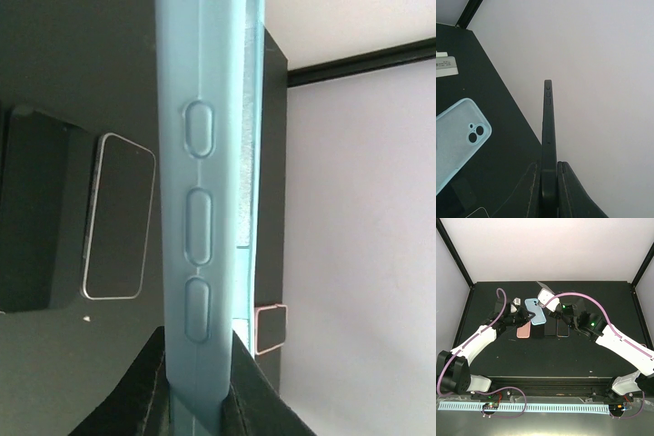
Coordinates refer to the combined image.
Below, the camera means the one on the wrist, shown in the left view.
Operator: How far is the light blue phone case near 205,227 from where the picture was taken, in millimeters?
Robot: Roughly 54 millimeters from the viewpoint.
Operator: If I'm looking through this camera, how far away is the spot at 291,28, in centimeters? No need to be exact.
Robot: Its depth is about 66 centimeters.
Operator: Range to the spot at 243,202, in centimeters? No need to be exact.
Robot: About 11 centimeters.
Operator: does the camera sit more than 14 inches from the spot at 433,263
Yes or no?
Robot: Yes
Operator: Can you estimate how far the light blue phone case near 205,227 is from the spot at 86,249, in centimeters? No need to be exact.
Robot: Somewhere around 26 centimeters.
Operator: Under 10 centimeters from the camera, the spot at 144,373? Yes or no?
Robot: Yes
